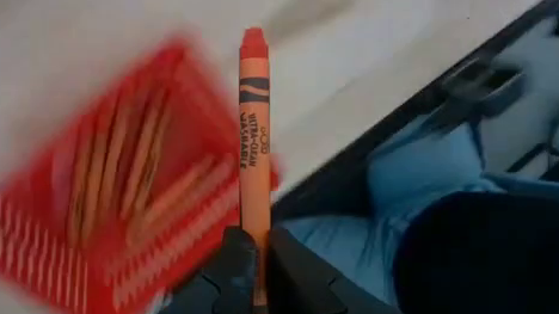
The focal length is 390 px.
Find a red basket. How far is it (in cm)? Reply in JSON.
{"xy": [31, 254], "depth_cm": 24.0}
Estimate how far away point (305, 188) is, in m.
0.338
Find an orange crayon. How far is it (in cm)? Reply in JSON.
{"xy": [253, 141], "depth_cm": 9.9}
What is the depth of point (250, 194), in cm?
9.9
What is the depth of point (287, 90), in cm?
29.2
